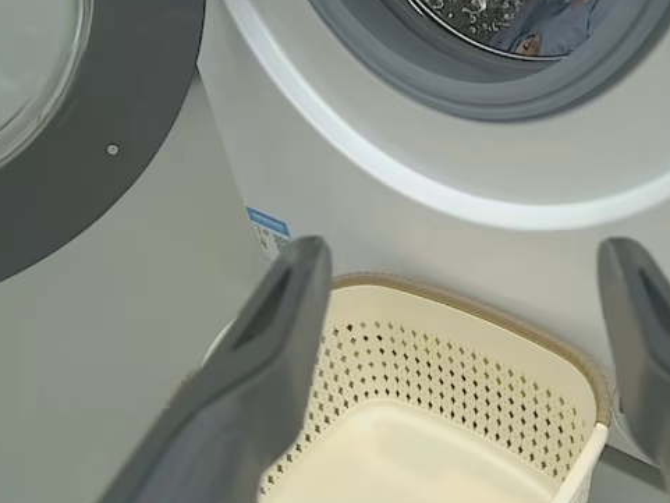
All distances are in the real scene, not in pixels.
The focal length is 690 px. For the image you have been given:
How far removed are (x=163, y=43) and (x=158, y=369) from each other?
38.5 centimetres

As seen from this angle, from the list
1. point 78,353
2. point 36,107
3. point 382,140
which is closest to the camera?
point 36,107

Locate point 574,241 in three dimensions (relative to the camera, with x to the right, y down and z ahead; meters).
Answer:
(0.154, -0.006, 0.423)

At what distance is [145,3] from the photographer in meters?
0.48

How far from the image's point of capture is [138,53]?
0.48 meters

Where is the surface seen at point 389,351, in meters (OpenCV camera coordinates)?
(0.047, 0.086, 0.584)

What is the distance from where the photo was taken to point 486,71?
1.470ft

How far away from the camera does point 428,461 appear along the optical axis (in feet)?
1.86

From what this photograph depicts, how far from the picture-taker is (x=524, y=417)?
509 mm

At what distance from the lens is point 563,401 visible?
1.531 feet

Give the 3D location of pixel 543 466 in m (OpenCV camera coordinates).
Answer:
(0.160, 0.165, 0.508)

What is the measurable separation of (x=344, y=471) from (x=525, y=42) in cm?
38.4

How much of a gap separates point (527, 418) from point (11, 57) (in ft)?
1.35

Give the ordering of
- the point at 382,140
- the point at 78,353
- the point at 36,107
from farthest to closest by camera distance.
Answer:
the point at 78,353 → the point at 382,140 → the point at 36,107

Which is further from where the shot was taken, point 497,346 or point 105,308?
point 105,308

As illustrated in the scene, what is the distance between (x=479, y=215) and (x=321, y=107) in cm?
16.0

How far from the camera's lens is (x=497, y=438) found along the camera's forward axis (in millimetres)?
539

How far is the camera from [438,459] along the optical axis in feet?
1.86

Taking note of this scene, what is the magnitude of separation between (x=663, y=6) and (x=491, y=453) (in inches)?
14.37

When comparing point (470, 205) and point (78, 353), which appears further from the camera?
point (78, 353)

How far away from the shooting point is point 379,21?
1.642 ft

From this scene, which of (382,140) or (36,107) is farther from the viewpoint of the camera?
(382,140)

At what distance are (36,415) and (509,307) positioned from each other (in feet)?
1.67
